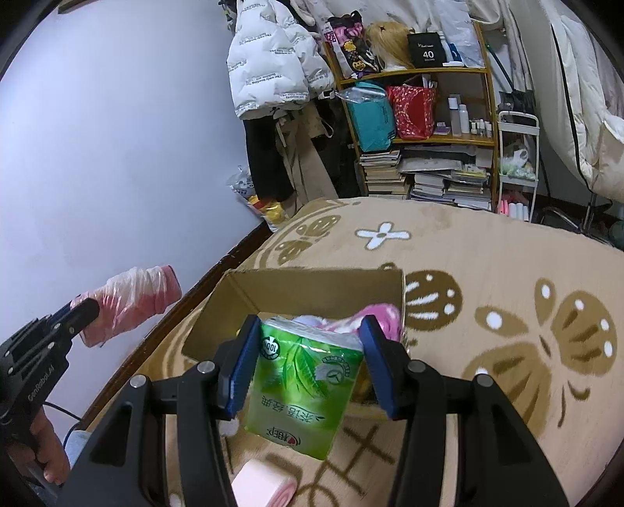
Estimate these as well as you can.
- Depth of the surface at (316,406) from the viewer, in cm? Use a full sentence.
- The distance from the camera to the surface at (316,406) is 9.9 cm.
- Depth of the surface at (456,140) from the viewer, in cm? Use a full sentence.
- The distance from the camera to the surface at (456,140) is 82.1 cm.
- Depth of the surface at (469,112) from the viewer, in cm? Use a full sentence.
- The distance from the camera to the surface at (469,112) is 81.2 cm.
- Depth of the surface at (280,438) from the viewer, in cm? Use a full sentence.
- The distance from the camera to the surface at (280,438) is 10.0 cm.
